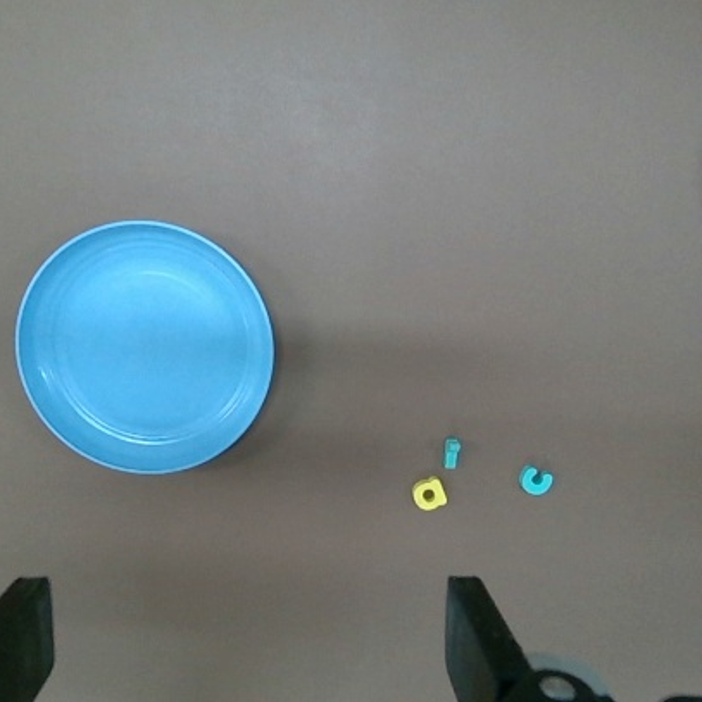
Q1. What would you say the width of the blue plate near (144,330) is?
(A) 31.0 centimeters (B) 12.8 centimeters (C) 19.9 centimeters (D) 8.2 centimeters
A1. C

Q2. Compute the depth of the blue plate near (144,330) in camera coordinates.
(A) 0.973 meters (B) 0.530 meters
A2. B

